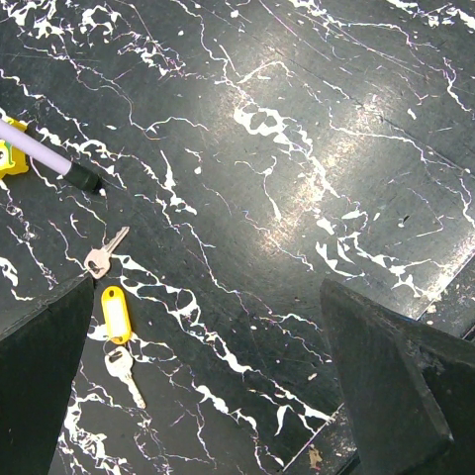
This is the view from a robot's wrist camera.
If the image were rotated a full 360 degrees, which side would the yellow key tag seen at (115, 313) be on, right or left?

Left.

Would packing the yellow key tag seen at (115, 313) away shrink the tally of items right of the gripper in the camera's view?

No.

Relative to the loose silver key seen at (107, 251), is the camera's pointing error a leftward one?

No.

